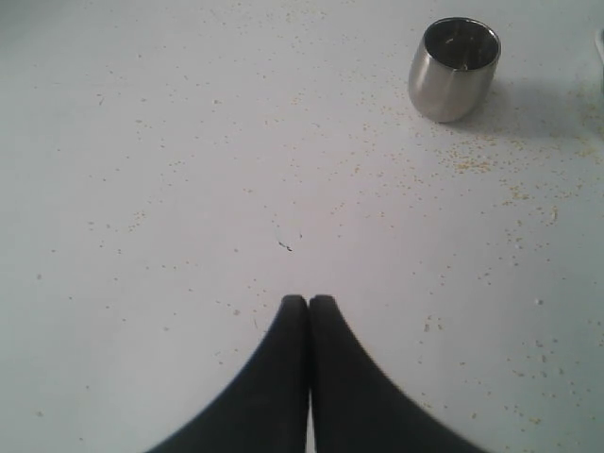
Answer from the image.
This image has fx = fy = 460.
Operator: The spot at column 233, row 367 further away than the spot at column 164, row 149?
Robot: No
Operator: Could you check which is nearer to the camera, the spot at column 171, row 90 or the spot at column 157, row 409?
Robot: The spot at column 157, row 409
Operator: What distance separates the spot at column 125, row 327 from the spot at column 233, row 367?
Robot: 0.092 meters
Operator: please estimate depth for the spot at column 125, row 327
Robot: 0.369 meters
